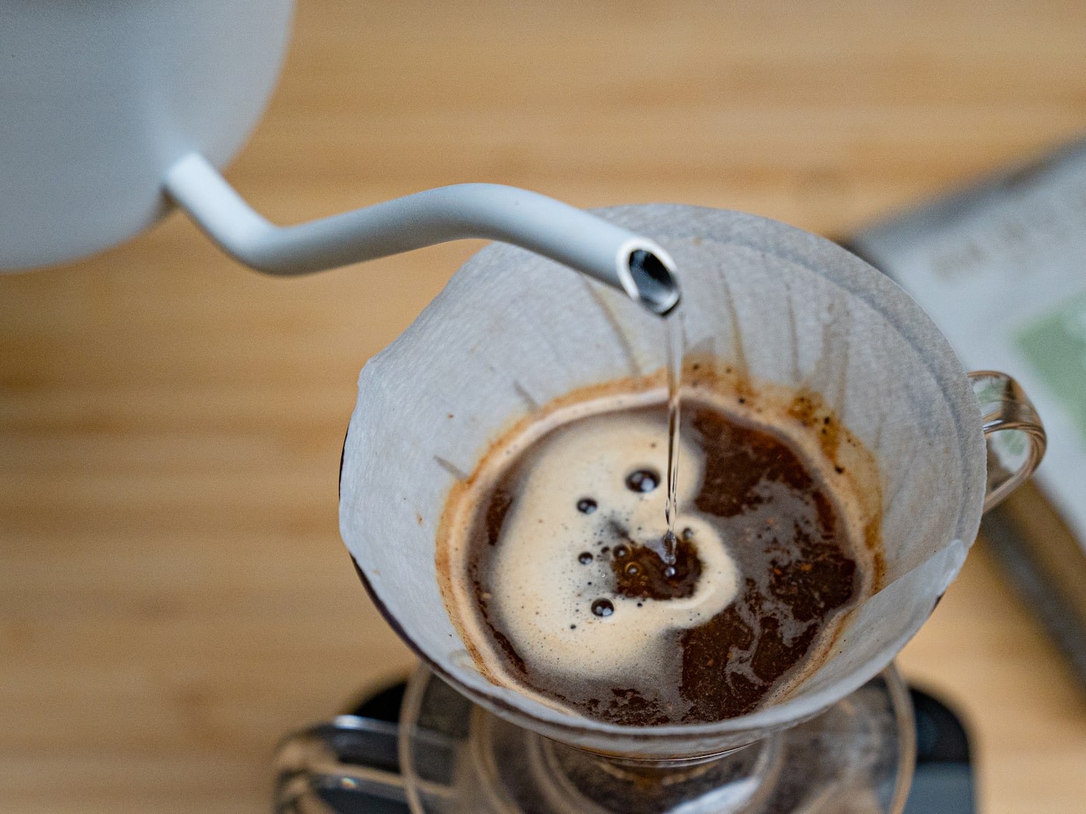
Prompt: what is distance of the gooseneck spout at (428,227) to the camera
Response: 301 mm

